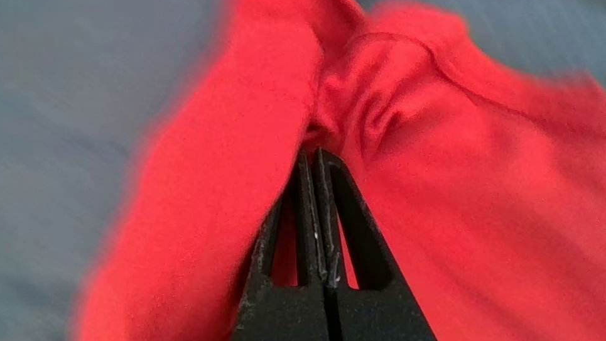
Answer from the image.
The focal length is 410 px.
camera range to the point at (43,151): 143 mm
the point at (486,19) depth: 127 mm
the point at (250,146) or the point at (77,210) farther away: the point at (77,210)
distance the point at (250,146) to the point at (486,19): 83 mm
